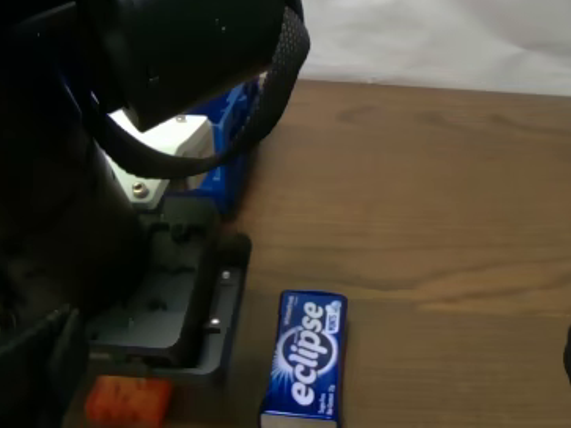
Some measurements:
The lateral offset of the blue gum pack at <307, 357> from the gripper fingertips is 15 mm left.
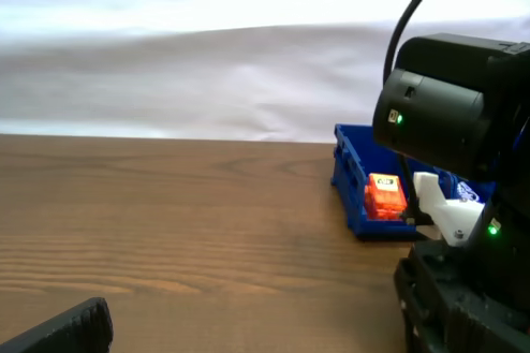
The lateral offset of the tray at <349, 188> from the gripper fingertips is 73 mm right.
